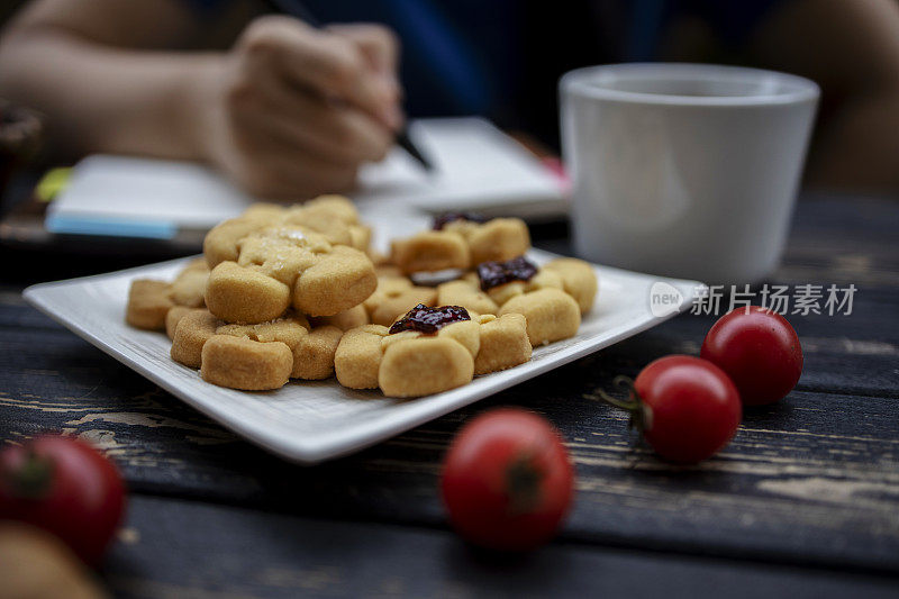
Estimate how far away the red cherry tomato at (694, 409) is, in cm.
33.7
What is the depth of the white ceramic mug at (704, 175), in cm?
45.2
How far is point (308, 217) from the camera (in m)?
0.400
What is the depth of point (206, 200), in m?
0.544
